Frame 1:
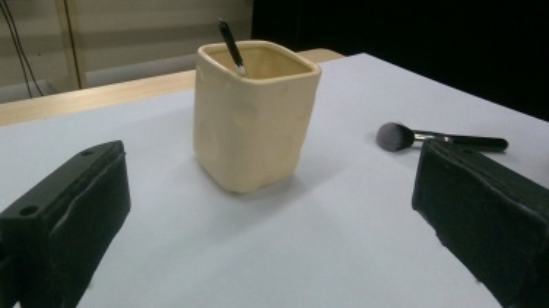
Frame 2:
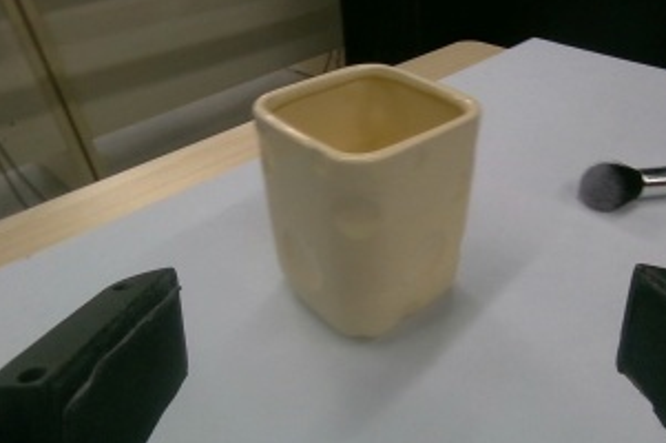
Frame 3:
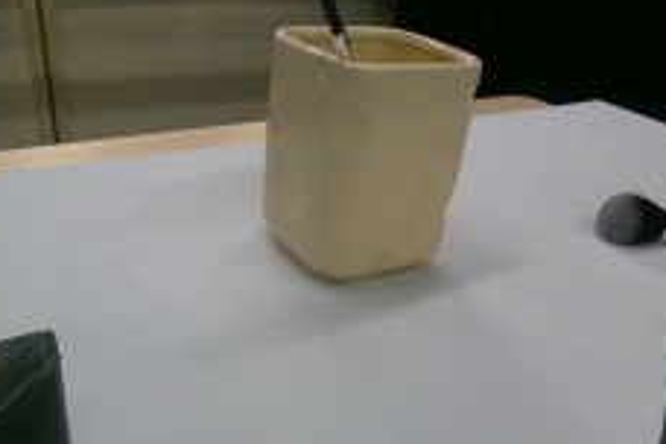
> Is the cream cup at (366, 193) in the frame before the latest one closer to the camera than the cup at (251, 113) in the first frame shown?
Yes.
